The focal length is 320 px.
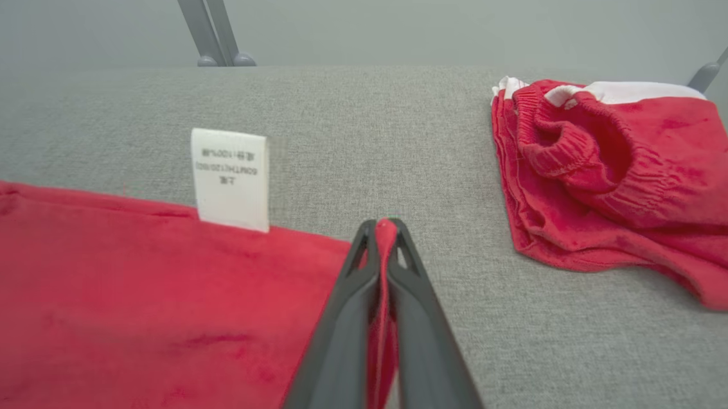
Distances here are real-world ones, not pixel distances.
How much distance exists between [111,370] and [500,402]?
154mm

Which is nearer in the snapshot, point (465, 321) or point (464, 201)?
point (465, 321)

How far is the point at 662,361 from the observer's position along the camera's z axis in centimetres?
13.5

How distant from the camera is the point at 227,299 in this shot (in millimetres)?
133

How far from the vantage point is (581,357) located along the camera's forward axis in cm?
13.6

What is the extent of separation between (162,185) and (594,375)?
9.74 inches

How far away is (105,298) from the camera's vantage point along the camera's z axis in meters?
0.135

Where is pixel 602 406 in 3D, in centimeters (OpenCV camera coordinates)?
(9.8, 8.3, 12.5)

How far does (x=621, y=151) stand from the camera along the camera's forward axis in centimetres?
15.0

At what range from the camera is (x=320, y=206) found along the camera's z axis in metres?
0.187

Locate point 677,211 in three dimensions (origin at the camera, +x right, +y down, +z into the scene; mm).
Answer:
(142, 3, 136)

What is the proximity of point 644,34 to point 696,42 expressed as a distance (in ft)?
0.397

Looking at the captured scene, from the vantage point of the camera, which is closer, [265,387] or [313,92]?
[265,387]

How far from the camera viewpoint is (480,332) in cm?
14.2

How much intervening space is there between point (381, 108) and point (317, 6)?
40.6cm

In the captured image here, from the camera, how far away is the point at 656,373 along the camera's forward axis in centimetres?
13.2

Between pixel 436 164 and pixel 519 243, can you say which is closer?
pixel 519 243
